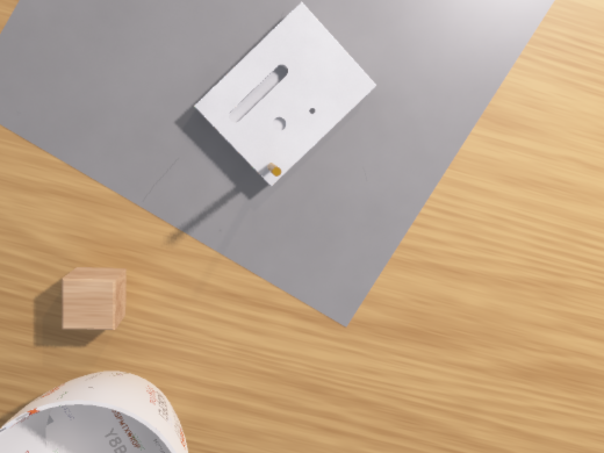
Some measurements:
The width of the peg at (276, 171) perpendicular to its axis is 0.5 centimeters.
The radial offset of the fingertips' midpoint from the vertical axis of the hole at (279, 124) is 5.1 centimeters.
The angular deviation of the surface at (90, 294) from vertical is 90 degrees.
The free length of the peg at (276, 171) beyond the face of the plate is 6.4 centimeters.
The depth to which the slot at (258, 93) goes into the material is 0.8 centimeters.
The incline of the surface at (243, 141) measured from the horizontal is 0 degrees.
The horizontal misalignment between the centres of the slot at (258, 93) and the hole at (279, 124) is 2.4 centimeters.
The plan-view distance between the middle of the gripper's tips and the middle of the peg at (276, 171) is 2.4 centimeters.
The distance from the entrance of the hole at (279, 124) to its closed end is 0.3 centimeters.
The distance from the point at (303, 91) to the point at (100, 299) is 18.9 centimeters.
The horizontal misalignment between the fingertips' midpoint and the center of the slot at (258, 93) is 6.7 centimeters.
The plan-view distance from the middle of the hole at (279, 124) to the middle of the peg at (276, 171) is 2.9 centimeters.
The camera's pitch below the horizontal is 79 degrees.
